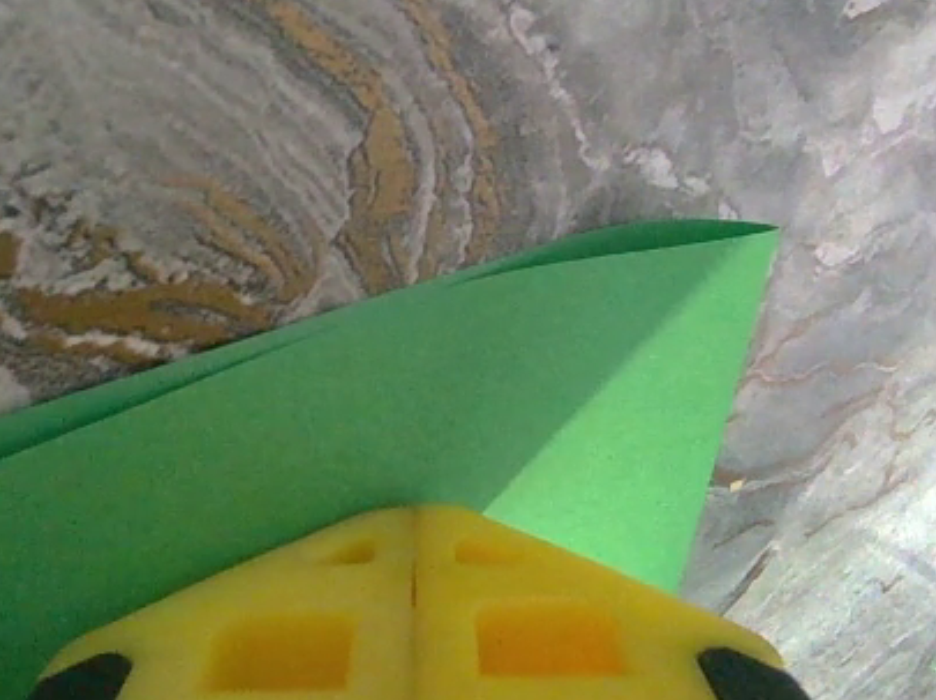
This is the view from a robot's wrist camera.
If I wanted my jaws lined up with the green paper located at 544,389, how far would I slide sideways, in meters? In the left-right direction, the green paper located at 544,389 is displaced from the claw by 0.014 m right.
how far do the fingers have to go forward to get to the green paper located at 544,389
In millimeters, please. The green paper located at 544,389 lies ahead of the gripper tips, along the gripper axis, by 9 mm.
